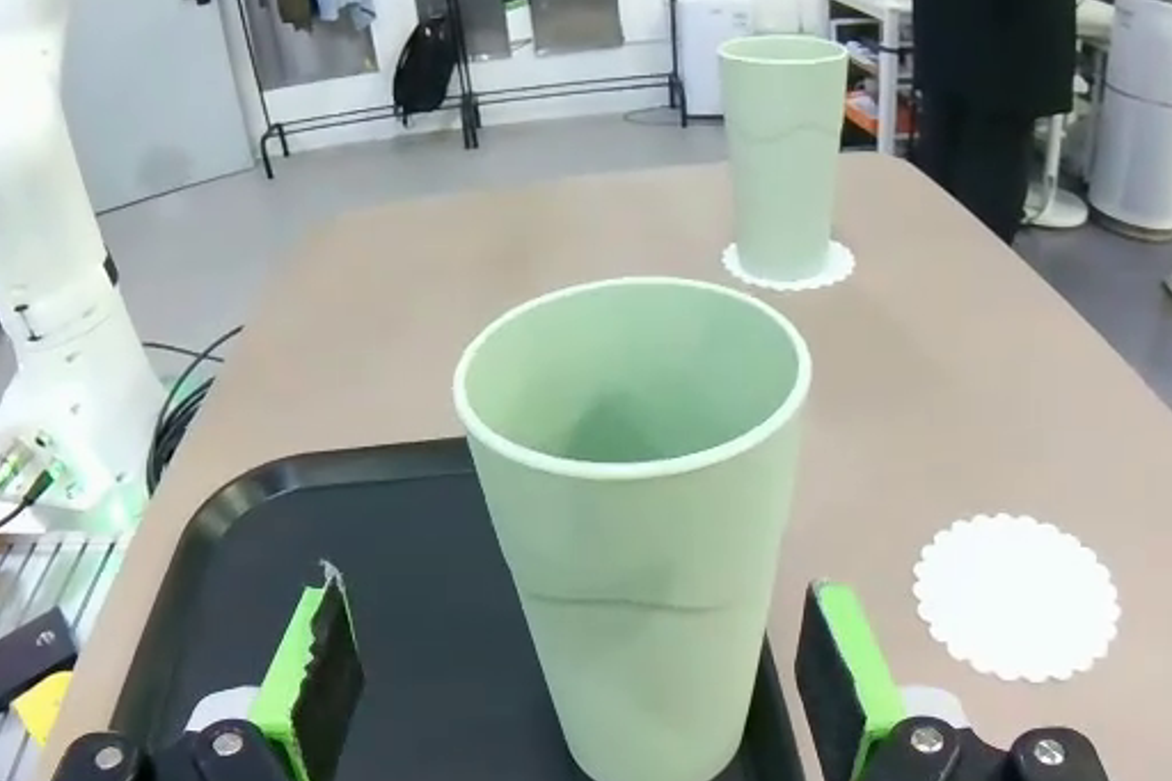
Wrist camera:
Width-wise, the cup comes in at 2.8 inches.
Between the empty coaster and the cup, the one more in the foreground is the cup.
